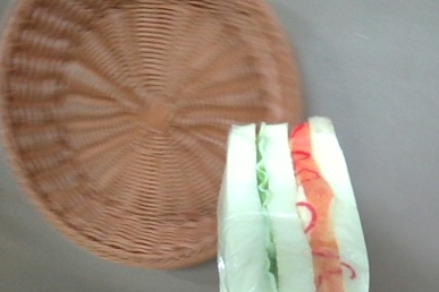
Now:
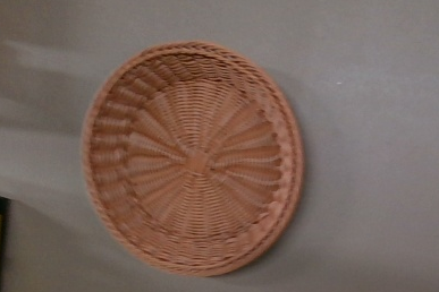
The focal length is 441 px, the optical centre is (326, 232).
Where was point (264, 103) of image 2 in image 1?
[255, 46]
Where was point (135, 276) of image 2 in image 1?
[58, 252]
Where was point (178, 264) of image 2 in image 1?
[113, 247]
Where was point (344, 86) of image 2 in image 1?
[367, 41]
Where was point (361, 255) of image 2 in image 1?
hidden
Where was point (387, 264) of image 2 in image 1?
[387, 282]
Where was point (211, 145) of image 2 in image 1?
[178, 94]
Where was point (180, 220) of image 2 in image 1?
[125, 188]
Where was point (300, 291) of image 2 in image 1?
out of view
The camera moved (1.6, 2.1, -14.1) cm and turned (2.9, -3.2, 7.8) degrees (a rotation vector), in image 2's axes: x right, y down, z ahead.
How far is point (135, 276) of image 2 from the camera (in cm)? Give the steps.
Same point in image 1: (58, 252)
Lens distortion: small
With the camera's turn undone = (58, 252) rotated by (-2.9, 3.2, -7.8) degrees = (96, 307)
Shift in x = 96 - 135 = -39 px
Pixels from centre = 96 - 326 = -230 px
Depth = (focal length * move right - pixels from centre * move ahead) / shift = (441 * 1.6 - (-230) * (-14.1)) / (-39) = (705.6 - 3243) / (-39) = -2537.4 / (-39) = 65.1 cm
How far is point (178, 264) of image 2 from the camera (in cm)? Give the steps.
Same point in image 1: (113, 247)
Lens distortion: small
With the camera's turn undone = (113, 247) rotated by (-2.9, 3.2, -7.8) degrees = (147, 295)
Shift in x = 147 - 178 = -31 px
Pixels from centre = 147 - 326 = -179 px
Depth = (focal length * move right - pixels from centre * move ahead) / shift = (441 * 1.6 - (-179) * (-14.1)) / (-31) = (705.6 - 2523.9) / (-31) = -1818.3 / (-31) = 58.7 cm
